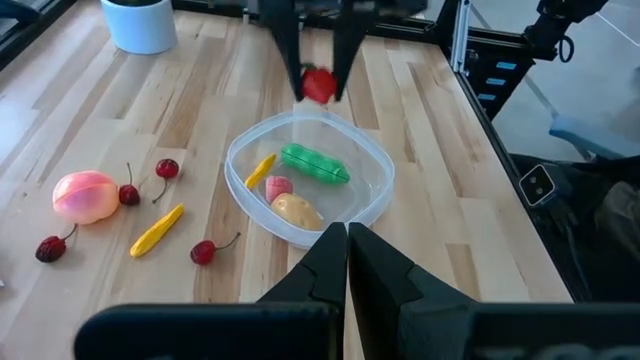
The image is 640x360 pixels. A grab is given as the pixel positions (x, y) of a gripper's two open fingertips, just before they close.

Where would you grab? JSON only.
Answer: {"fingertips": [[148, 223], [173, 240]]}

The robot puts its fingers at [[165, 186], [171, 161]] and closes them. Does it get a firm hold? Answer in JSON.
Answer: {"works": true}

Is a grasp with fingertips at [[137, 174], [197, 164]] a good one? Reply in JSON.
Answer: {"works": true}

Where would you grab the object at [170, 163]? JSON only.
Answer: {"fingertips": [[144, 170], [192, 176]]}

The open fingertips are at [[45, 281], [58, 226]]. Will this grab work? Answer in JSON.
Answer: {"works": false, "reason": "blocked"}

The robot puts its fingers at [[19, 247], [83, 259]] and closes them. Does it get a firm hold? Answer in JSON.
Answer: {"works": true}

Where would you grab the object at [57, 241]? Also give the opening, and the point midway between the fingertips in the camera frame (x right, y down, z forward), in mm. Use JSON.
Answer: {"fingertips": [[32, 246], [72, 257]], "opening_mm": 40, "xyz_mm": [-255, 65, 303]}

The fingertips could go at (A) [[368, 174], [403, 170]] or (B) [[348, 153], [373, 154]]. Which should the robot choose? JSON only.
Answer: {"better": "A", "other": "finger_hits_object"}

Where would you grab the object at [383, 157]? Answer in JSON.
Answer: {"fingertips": [[370, 166], [396, 167]]}

